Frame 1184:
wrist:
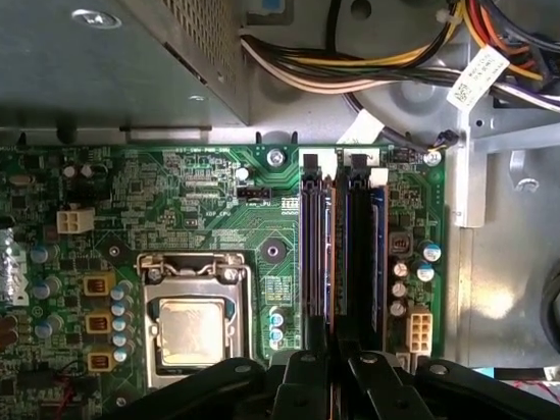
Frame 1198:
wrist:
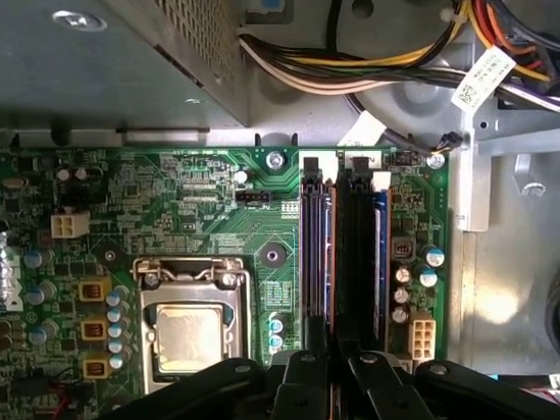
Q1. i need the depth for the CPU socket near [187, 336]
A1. 187 millimetres

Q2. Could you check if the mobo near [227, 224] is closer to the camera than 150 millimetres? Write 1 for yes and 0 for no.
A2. 0

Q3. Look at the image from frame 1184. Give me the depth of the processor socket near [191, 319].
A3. 190 millimetres

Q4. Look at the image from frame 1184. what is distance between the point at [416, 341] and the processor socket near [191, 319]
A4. 104 millimetres

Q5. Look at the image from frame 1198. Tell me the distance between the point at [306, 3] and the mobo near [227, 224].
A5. 107 millimetres

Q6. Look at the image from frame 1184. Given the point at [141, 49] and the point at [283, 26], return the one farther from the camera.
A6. the point at [283, 26]

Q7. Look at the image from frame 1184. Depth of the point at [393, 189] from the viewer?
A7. 185 millimetres

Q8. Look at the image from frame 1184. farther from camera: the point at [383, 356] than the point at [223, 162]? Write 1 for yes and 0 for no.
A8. 0

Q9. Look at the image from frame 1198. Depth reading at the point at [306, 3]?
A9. 183 millimetres

